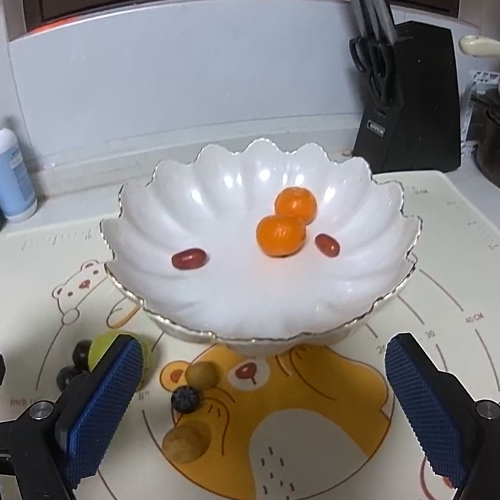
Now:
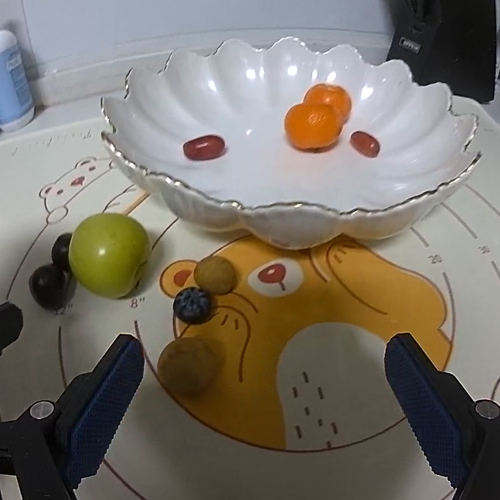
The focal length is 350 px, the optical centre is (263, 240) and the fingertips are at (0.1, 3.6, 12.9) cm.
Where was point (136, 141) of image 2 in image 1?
[130, 258]
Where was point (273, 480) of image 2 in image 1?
out of view
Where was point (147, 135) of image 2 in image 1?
[140, 249]
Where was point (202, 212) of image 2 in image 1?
[187, 335]
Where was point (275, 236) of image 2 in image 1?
[243, 353]
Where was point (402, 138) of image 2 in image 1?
[360, 236]
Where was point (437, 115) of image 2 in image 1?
[389, 216]
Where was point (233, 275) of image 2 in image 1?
[215, 375]
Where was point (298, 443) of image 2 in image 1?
[265, 497]
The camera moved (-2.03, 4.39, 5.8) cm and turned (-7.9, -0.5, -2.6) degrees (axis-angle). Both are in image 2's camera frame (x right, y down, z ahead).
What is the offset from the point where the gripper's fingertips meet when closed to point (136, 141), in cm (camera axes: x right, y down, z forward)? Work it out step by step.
In image 1: (130, 258)
Lens distortion: too large to triangulate
Estimated depth ≈ 24.1 cm
Right of the camera ≈ -9.5 cm
Down from the camera ≈ -7.4 cm
Offset = (right, down, depth) - fingertips = (-9.5, -7.4, 24.1) - (0.1, 3.6, 12.9) = (-9.6, -11.0, 11.2) cm
Is that point where the fingertips would close? no
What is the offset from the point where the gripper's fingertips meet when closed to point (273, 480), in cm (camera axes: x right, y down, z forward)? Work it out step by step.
In image 1: out of view, so can't triangulate
Estimated depth ≈ 12.9 cm
Right of the camera ≈ 0.5 cm
Down from the camera ≈ 10.7 cm
Offset = (right, down, depth) - fingertips = (0.5, 10.7, 12.9) - (0.1, 3.6, 12.9) = (0.4, 7.1, 0.0) cm
Is that point where the fingertips would close? no
